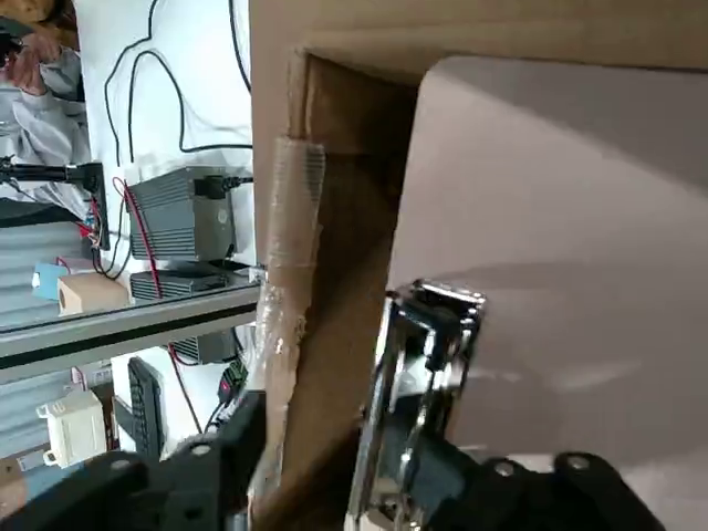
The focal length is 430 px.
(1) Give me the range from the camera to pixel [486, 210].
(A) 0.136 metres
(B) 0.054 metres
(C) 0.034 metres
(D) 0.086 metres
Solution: (A)
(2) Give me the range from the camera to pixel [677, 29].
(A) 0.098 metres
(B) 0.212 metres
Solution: (A)
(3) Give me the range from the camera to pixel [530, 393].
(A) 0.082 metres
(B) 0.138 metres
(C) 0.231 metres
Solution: (B)
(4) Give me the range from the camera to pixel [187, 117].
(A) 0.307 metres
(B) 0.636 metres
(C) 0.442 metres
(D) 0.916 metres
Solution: (B)
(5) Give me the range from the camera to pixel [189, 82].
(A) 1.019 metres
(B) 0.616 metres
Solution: (B)
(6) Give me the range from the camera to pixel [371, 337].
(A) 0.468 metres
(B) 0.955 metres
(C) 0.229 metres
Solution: (C)
